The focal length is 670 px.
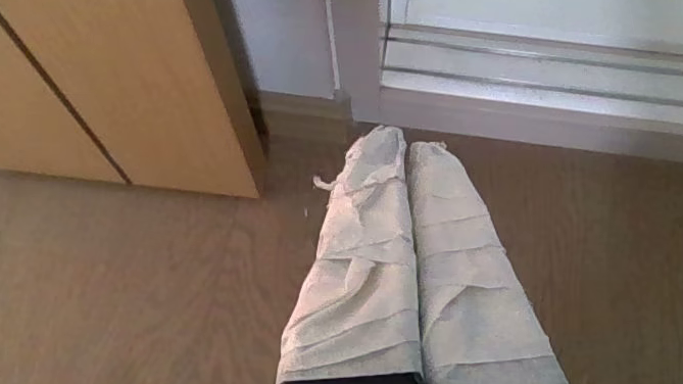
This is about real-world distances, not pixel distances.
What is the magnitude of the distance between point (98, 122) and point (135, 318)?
0.723ft

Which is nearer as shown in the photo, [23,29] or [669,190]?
[23,29]

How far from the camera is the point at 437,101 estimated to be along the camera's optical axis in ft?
2.481

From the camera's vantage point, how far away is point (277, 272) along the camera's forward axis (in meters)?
0.727

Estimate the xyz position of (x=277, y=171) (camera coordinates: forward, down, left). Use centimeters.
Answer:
(77.9, -2.5, 7.5)

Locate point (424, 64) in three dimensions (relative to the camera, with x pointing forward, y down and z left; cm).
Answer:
(75.7, -14.5, -9.4)

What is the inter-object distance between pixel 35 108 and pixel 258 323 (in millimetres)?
305

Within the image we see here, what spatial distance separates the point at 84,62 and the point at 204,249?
27.6 cm

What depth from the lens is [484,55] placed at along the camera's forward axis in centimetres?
76.0

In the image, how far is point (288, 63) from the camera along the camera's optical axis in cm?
68.9

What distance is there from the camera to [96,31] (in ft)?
1.594

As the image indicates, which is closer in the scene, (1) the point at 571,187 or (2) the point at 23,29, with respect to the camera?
(2) the point at 23,29

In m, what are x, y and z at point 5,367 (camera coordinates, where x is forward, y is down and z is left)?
(0.692, 0.182, 0.349)

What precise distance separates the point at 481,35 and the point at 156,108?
0.391m

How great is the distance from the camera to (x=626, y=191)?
0.762 m

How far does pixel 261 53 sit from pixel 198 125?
0.396ft

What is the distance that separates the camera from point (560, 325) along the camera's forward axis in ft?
2.297

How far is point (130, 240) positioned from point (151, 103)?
227mm

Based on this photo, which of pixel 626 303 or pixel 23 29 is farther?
pixel 626 303

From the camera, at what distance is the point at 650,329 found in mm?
696

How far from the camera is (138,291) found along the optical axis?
0.721 meters
